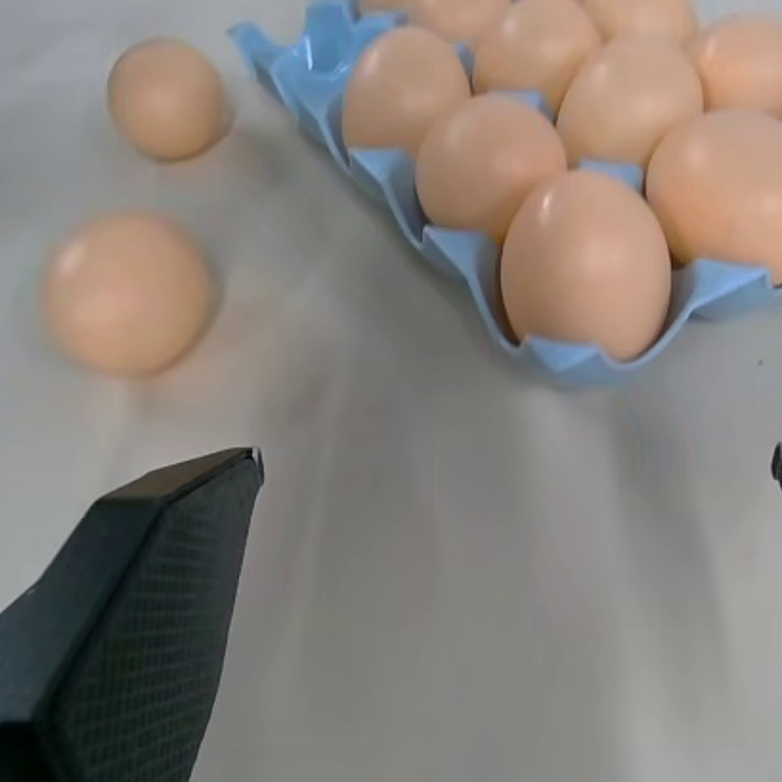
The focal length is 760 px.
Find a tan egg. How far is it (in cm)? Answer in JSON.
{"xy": [127, 282], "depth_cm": 18.7}
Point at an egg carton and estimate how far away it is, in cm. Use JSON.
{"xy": [306, 75], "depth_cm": 26.9}
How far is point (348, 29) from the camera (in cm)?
29.1
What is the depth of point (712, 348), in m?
0.200
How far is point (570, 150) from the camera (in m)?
0.210
